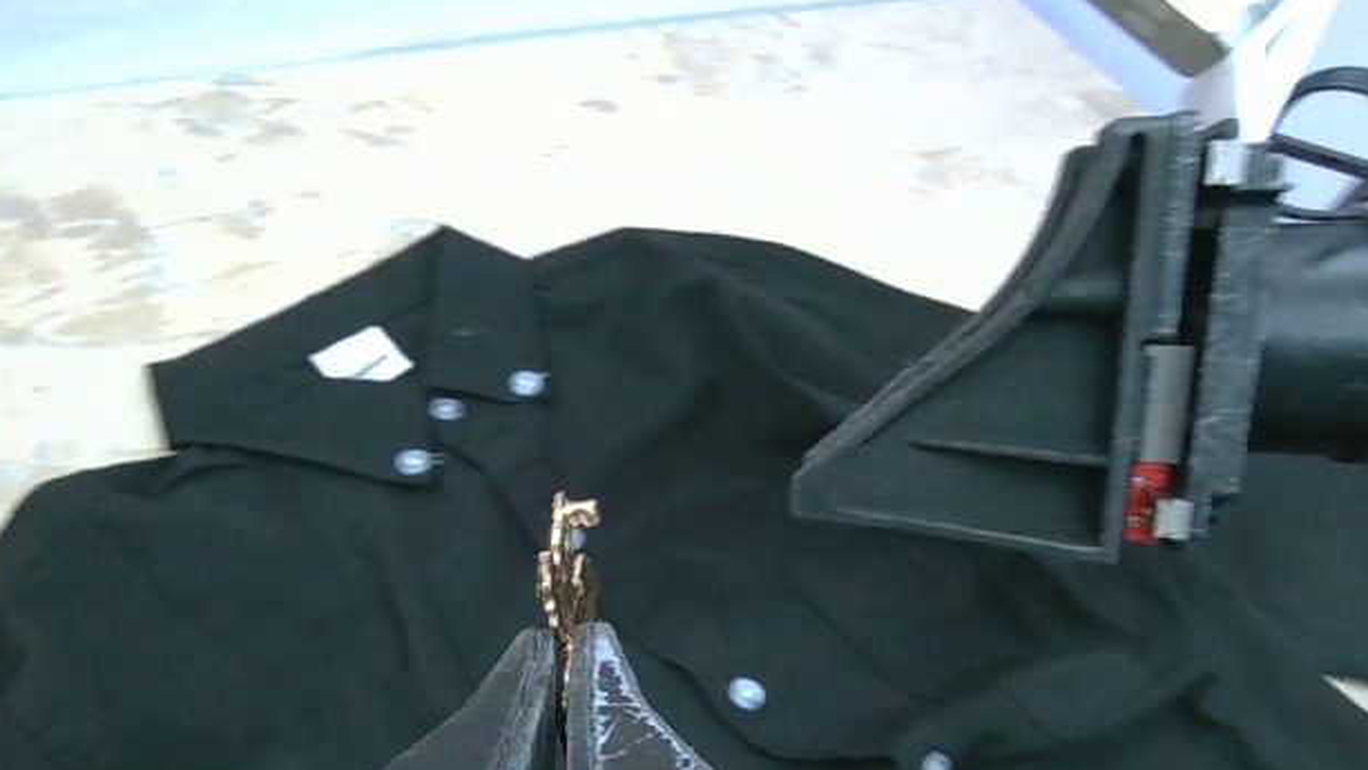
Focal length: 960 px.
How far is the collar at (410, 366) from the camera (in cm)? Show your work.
Real span ≈ 13.9 cm
Endpoints: (240, 447), (535, 308)
Span in the image = sqrt((535 - 240)^2 + (447 - 308)^2) = 326 px
Distance = focal length * real span / span in the image = 960 * 13.9 / 326 = 40.9 cm
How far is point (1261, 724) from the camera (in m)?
0.375
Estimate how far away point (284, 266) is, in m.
0.430
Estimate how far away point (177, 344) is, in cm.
39.3
